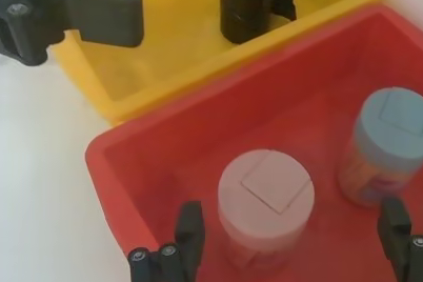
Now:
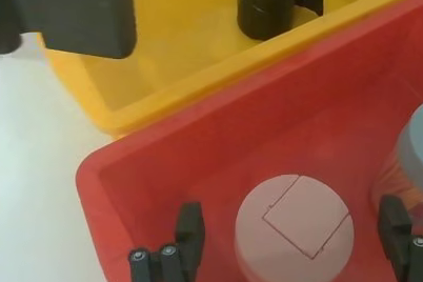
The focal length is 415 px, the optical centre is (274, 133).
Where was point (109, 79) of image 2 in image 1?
[106, 79]
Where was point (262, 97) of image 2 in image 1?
[241, 90]
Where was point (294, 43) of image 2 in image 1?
[267, 45]
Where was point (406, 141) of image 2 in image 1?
[359, 123]
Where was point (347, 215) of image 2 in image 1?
[309, 180]
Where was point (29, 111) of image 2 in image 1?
[36, 107]
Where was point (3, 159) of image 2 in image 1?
[14, 149]
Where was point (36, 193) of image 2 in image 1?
[44, 177]
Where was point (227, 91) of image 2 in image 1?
[211, 84]
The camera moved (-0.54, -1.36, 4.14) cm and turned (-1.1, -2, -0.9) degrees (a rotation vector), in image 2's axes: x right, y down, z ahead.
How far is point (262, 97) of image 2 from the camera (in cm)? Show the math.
Same point in image 1: (241, 90)
Lens distortion: small
Without the rotation = (241, 90) rotated by (1.1, 2, 0.9) degrees = (256, 82)
Parallax in y = 82 - 97 = -15 px
Pixels from centre = 82 - 133 = -51 px
Depth = (focal length * move down - pixels from centre * move ahead) / parallax = (415 * (-1.36) - (-51) * 4.14) / (-15) = (-564.4 - (-211.14)) / (-15) = -353.26 / (-15) = 23.6 cm
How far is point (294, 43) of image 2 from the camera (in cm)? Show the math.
Same point in image 1: (267, 45)
Lens distortion: small
Without the rotation = (267, 45) rotated by (1.1, 2, 0.9) degrees = (283, 37)
Parallax in x = 283 - 294 = -11 px
Pixels from centre = 283 - 274 = 9 px
Depth = (focal length * move right - pixels from centre * move ahead) / parallax = (415 * (-0.54) - 9 * 4.14) / (-11) = (-224.1 - 37.26) / (-11) = -261.36 / (-11) = 23.8 cm
